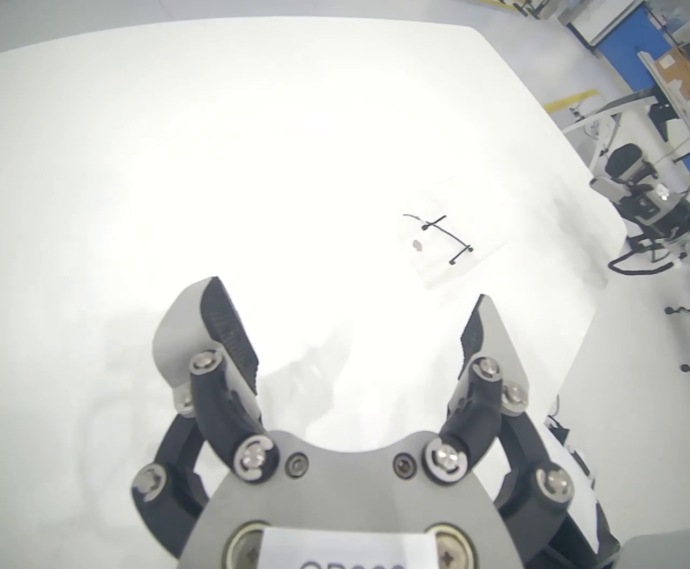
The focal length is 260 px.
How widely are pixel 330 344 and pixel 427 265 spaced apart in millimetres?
138

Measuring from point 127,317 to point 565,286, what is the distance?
50.1cm

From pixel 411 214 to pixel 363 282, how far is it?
10.9 cm

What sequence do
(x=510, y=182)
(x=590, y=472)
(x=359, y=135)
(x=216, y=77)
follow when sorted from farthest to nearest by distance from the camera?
1. (x=590, y=472)
2. (x=510, y=182)
3. (x=359, y=135)
4. (x=216, y=77)

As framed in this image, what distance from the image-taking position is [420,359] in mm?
239

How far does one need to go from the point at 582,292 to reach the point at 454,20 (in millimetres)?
2911

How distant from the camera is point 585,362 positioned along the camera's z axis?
4.163 feet

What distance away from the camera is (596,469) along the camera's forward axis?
3.515 feet

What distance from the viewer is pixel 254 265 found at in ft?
0.680

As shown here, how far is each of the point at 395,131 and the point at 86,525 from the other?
437 mm

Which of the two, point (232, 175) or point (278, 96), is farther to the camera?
point (278, 96)

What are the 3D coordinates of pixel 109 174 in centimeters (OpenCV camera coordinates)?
(-18.1, -8.2, 18.2)

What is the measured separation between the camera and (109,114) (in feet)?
0.632

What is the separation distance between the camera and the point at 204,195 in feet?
0.679

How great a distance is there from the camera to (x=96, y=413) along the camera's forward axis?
5.60 inches

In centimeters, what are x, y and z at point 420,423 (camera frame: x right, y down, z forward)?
(6.0, 11.9, 21.8)

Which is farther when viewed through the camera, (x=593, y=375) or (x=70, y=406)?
(x=593, y=375)

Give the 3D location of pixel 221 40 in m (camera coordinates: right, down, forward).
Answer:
(-0.137, -0.258, 0.255)

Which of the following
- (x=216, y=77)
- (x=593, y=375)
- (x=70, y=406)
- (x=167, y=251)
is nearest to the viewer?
(x=70, y=406)

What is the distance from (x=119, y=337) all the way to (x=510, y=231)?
1.417 feet

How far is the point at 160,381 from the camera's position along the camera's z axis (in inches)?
6.32

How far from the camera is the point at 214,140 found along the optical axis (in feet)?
0.733

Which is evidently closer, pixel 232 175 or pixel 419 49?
pixel 232 175
